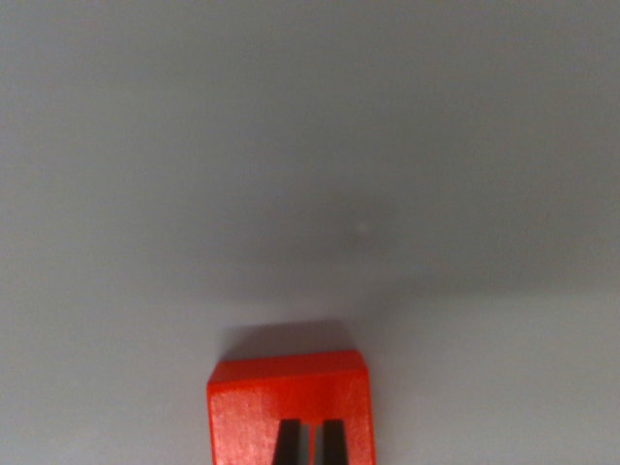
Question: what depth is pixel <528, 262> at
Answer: About 7.1 in.

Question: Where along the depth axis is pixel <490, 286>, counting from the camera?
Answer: About 7.1 in.

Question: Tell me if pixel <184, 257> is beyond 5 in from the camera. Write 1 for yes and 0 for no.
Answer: 1

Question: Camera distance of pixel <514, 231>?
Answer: About 7.1 in.

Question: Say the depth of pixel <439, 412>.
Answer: About 7.2 in.

